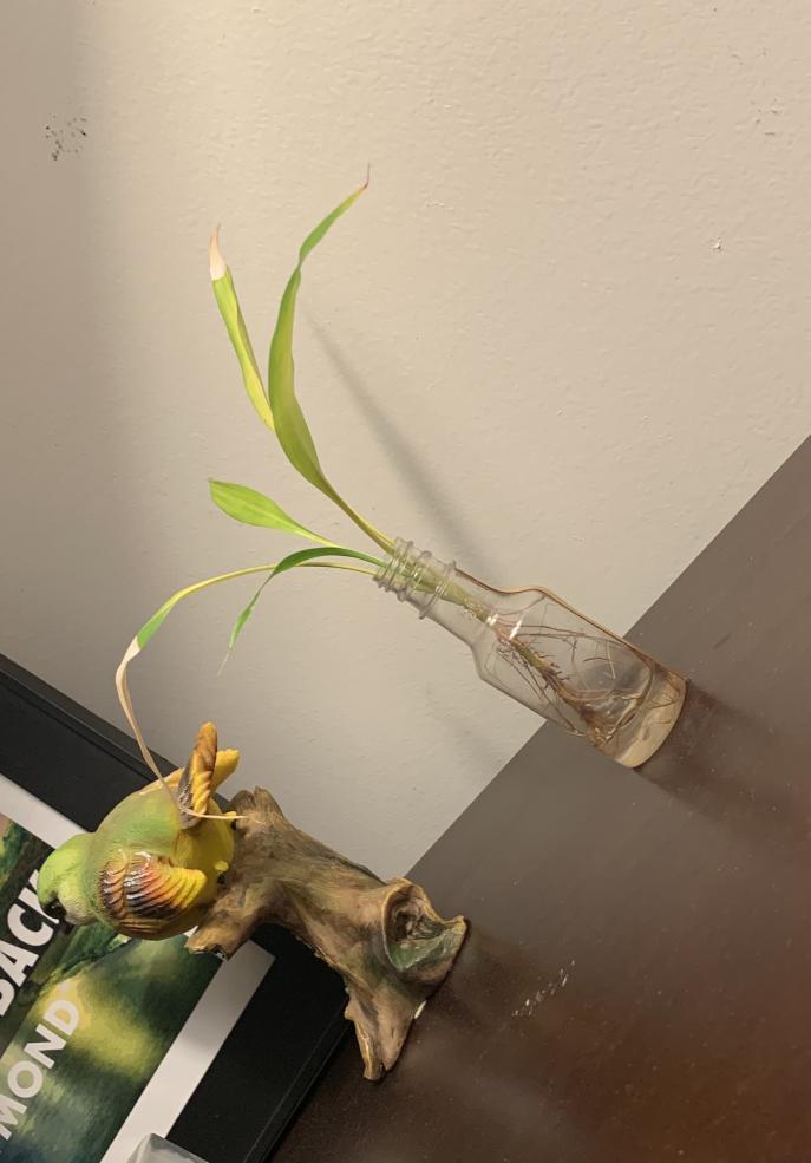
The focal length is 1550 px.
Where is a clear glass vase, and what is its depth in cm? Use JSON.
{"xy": [547, 654], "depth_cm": 65.8}
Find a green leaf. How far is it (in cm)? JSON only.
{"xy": [286, 385], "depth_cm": 60.1}
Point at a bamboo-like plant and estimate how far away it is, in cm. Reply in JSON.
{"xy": [438, 589], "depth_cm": 64.2}
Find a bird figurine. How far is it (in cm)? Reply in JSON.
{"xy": [150, 853], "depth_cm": 63.0}
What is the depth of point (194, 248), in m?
0.740
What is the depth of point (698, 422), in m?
0.735
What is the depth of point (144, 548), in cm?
84.8
